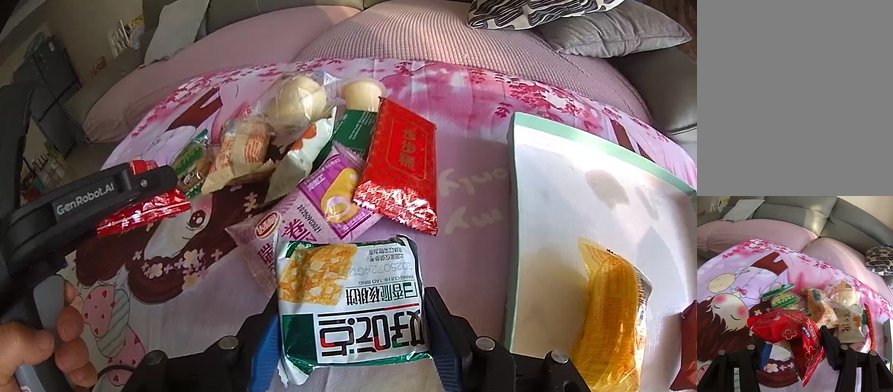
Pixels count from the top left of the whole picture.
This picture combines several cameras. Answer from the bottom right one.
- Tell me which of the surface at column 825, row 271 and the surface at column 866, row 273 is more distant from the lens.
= surface at column 866, row 273
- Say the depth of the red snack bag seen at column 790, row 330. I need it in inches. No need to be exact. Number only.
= 3
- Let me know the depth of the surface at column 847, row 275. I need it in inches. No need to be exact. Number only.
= 14
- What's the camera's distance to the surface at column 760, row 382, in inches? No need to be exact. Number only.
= 4
